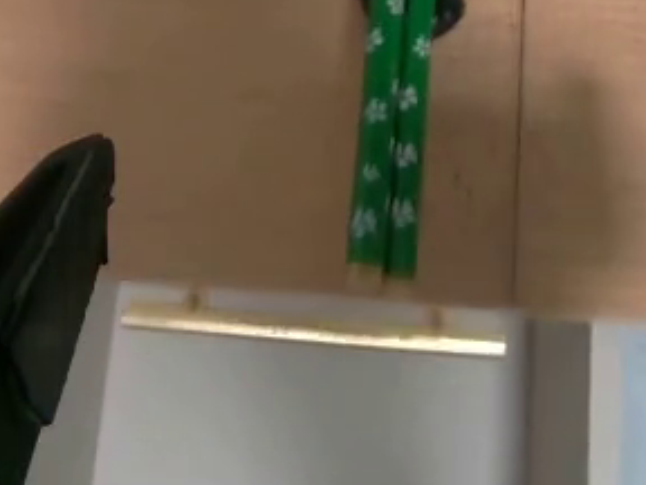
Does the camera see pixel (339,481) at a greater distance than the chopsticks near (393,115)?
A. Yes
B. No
A.
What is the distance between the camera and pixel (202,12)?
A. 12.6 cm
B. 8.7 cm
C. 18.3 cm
C.
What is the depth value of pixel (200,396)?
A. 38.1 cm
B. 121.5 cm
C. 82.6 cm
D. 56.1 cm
D.
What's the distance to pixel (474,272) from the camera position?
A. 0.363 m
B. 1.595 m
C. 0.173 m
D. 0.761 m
C.
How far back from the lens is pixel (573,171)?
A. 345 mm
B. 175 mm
B.
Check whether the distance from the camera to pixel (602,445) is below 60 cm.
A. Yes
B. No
A.
